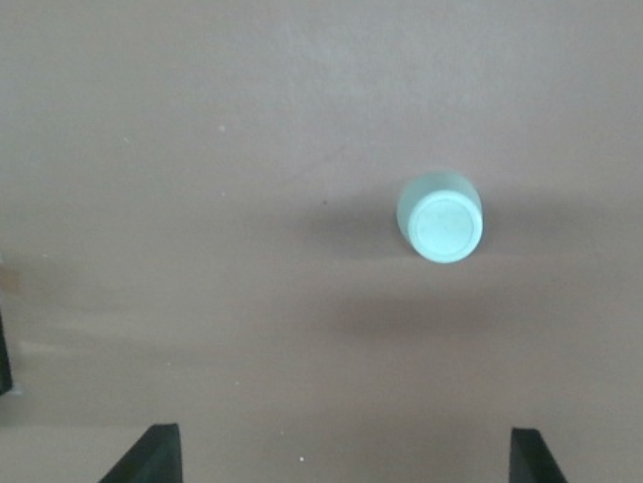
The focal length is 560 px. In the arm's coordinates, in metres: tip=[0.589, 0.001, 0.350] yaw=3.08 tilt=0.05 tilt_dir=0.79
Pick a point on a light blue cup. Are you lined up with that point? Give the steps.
Light blue cup: at (439, 220)
Where the gripper would land: (385, 244)
Error right in the image ≈ 0.044 m
Error up in the image ≈ 0.031 m
Image right, in the arm's axes = (cos(yaw), sin(yaw)) = (cos(3.08), sin(3.08)) = (-0.998, 0.062)
Image up, in the arm's axes = (-sin(yaw), cos(yaw)) = (-0.062, -0.998)
Move = error right × image right + error up × image up = 0.044 × (-0.998, 0.062) + 0.031 × (-0.062, -0.998) = (-0.046, -0.028) m
New position = tip + move = (0.589, 0.001) + (-0.046, -0.028) = (0.543, -0.027) m
Length of the move = √((-0.046)² + (-0.028)²) = 0.054 m
Lined up (within 0.02 m)? 0.054 ≥ 0.02, so no
